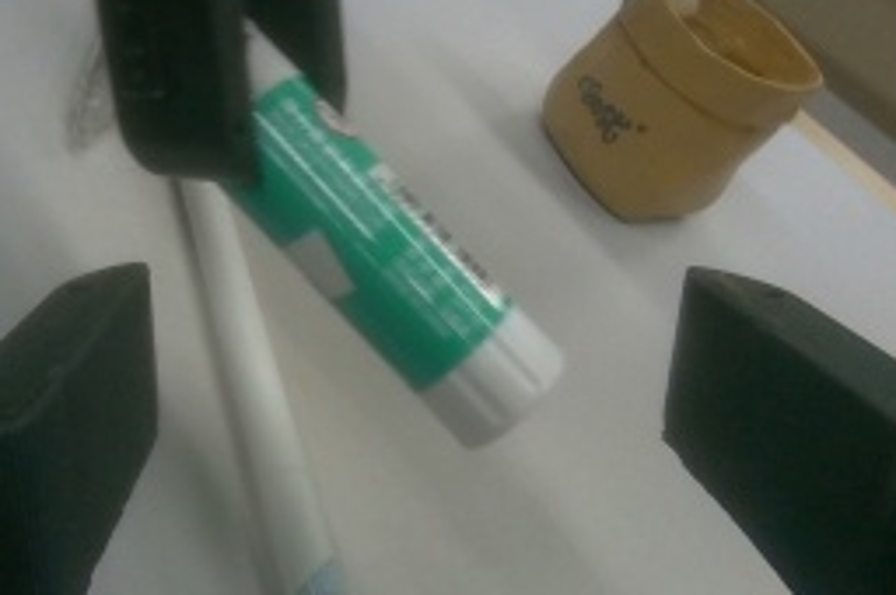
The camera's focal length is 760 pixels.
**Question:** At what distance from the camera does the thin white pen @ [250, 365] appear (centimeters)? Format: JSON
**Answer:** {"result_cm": 19.8}

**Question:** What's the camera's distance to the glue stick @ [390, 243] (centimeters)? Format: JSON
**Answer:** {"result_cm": 13.0}

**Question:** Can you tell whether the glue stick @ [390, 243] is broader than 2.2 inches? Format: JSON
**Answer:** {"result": false}

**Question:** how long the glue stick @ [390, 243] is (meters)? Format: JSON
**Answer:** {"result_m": 0.066}

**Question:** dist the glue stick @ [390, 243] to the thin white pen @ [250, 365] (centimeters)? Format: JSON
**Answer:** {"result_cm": 8.1}

